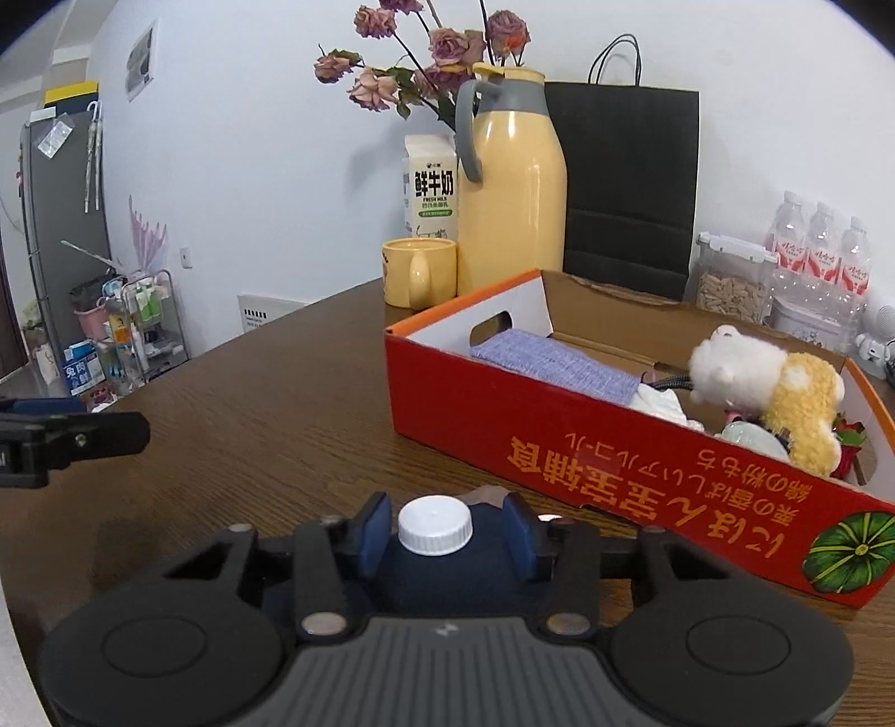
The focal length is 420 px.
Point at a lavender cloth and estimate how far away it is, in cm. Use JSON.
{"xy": [530, 354], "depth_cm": 25.0}
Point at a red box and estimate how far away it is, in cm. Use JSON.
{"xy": [759, 511], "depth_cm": 14.7}
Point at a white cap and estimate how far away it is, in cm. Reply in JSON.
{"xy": [436, 523], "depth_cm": 14.3}
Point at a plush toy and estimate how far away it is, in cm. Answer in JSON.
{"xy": [797, 392], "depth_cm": 19.6}
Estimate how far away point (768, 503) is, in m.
0.142
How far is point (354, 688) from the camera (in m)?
0.043
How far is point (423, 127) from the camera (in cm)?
69.3
